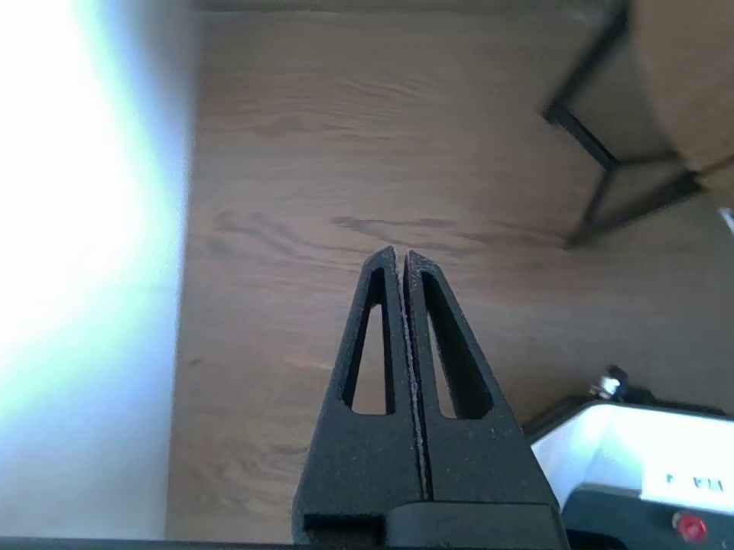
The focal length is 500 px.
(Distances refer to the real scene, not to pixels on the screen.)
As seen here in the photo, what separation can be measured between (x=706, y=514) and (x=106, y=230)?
0.816 metres

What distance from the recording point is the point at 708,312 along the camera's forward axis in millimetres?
836

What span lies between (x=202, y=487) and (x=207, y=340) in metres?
0.274

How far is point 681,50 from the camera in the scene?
359 millimetres

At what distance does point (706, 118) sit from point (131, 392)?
0.793m

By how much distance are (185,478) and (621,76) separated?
1070 millimetres

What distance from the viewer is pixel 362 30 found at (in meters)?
0.953

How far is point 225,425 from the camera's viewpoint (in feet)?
3.011

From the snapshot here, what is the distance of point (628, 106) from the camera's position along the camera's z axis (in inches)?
34.26

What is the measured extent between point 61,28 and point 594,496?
2.686ft

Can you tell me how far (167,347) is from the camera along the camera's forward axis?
0.900 m

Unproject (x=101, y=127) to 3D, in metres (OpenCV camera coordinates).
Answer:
(-0.357, -0.197, 0.663)

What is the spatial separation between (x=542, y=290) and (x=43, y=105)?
2.512ft

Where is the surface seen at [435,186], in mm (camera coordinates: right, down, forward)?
(122, -161, 908)

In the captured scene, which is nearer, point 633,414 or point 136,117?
point 633,414

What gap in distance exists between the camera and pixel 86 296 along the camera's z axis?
63.5 cm

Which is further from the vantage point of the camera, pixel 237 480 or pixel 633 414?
pixel 237 480

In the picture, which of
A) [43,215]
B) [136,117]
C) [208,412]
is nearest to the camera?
[43,215]

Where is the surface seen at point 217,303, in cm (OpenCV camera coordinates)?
(-28.4, 5.5, 93.9)

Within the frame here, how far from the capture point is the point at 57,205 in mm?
574

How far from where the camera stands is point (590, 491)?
1.863ft

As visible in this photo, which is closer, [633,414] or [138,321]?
[633,414]

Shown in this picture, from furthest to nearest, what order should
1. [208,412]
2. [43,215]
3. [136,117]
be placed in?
1. [208,412]
2. [136,117]
3. [43,215]
